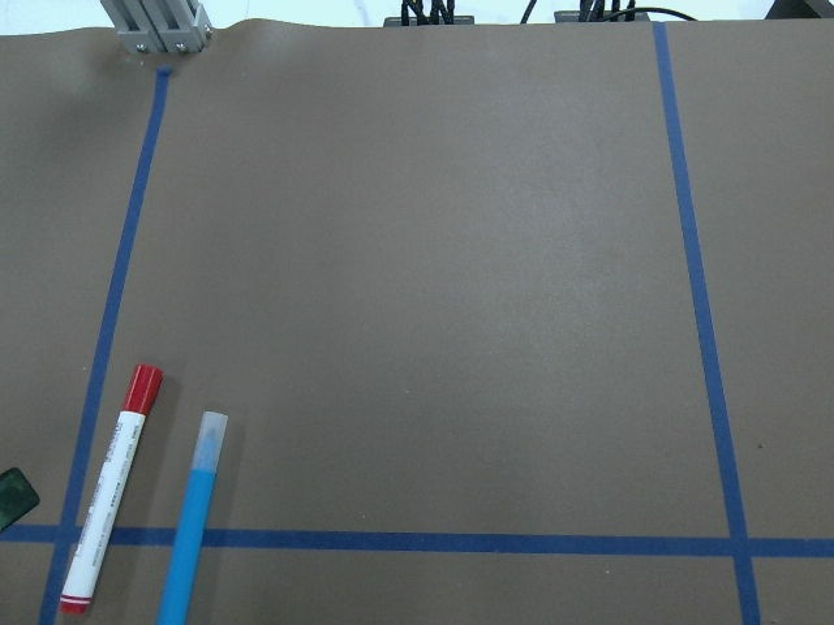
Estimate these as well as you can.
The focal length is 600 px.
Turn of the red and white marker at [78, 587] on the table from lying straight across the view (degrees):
82 deg
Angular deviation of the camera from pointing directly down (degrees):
22 deg
